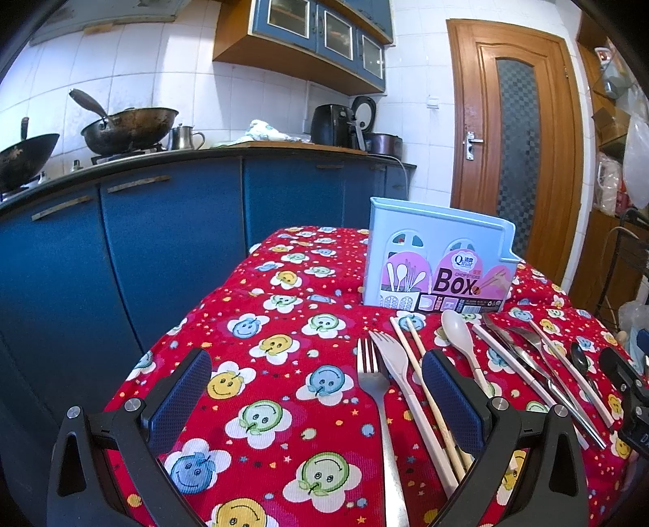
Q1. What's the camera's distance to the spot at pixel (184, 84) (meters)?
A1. Approximately 0.732 m.

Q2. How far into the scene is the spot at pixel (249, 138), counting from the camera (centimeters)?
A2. The spot at pixel (249, 138) sits about 70.4 cm away.

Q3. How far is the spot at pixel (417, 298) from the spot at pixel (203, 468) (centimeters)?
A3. Straight line: 24.7 cm.

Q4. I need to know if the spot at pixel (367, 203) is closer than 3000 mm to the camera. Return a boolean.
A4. True

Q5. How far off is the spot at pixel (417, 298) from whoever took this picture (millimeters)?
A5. 256 mm or so.

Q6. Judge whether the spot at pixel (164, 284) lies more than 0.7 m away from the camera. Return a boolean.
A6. False

